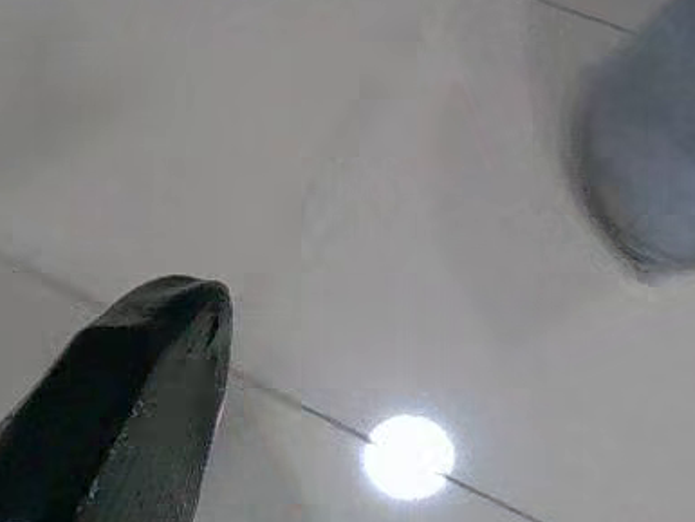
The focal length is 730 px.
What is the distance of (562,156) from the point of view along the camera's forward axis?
821 millimetres

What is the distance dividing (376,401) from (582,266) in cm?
26.8

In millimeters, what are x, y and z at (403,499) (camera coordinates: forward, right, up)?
(707, 55, -227)

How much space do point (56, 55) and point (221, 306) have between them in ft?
3.008

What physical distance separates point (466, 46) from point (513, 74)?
0.224 ft

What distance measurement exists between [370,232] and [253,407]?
8.80 inches

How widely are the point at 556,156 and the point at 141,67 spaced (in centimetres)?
50.5

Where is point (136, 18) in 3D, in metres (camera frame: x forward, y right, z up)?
(0.923, -0.259, 0.299)

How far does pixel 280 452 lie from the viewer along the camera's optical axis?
734 millimetres

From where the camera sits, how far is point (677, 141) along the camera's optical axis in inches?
23.64

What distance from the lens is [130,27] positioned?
91.9 centimetres

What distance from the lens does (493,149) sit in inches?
32.73

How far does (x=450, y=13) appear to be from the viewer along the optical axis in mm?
888

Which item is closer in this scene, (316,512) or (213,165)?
(316,512)

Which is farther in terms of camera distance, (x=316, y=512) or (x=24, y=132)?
(x=24, y=132)

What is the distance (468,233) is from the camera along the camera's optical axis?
2.647ft

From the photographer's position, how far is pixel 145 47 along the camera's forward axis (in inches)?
35.77

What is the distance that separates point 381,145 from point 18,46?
46.7 cm

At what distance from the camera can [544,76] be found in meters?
0.850

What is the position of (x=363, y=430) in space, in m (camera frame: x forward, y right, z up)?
(0.735, 0.017, -0.168)

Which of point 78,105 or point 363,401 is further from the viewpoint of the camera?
point 78,105
